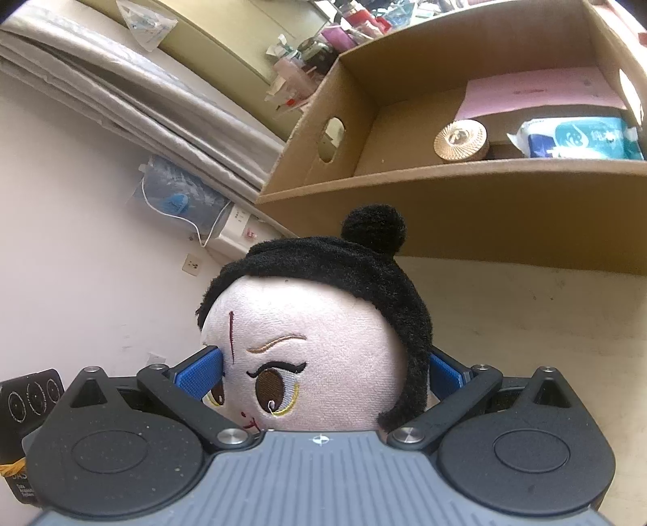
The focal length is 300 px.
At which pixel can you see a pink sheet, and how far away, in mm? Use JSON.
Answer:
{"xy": [538, 91], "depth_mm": 238}

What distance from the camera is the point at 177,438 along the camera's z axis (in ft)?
0.169

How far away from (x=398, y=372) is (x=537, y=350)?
16.9 cm

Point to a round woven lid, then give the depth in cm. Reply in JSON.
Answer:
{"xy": [461, 140], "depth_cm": 25.2}

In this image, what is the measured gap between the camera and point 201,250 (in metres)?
1.375

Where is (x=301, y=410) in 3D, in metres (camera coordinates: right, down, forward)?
(-0.007, 0.046, 0.097)

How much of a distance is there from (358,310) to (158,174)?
3.798 ft

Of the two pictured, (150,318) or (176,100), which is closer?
(176,100)

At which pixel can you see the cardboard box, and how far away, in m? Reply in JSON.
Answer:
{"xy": [506, 206], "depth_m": 0.169}

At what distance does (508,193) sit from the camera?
0.515 feet

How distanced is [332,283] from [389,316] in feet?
0.076

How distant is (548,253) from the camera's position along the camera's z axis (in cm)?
19.1

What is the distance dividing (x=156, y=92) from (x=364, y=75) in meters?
0.838

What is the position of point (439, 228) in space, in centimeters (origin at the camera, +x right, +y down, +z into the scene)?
(9.4, -3.9, 23.1)

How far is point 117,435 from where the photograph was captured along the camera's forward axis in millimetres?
48

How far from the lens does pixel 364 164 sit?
1.371 feet

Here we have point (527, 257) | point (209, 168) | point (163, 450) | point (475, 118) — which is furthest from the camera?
point (209, 168)

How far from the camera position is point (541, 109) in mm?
208

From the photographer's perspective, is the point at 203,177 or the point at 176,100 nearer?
the point at 176,100

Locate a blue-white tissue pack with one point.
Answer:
(582, 138)

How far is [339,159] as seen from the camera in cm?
39.3
